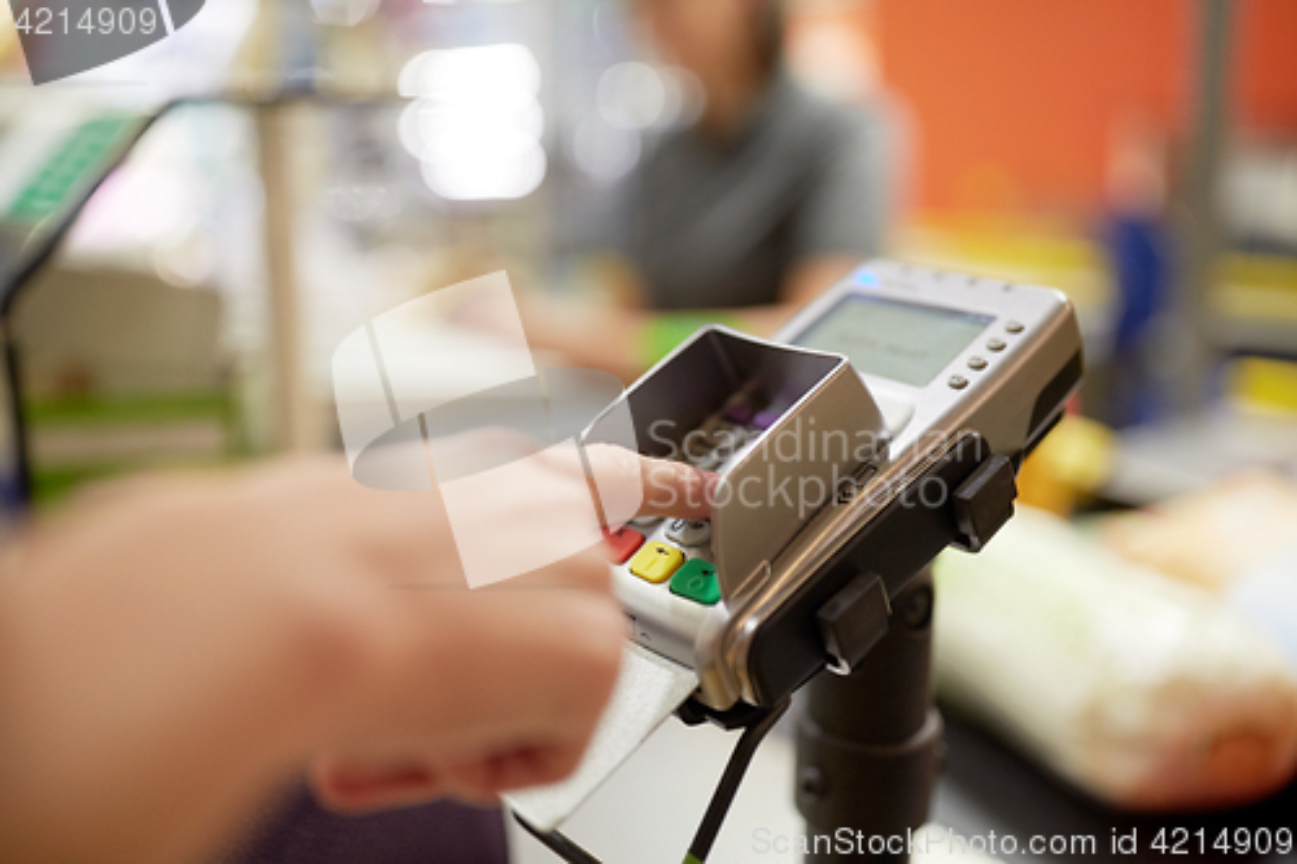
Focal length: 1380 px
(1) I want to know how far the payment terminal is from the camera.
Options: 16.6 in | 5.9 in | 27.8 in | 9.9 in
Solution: 16.6 in
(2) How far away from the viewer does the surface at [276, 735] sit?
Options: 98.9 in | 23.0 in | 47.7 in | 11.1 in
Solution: 11.1 in
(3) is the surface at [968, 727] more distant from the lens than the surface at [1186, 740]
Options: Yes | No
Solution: Yes
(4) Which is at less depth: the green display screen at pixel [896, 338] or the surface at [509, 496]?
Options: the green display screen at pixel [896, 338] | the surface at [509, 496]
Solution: the surface at [509, 496]
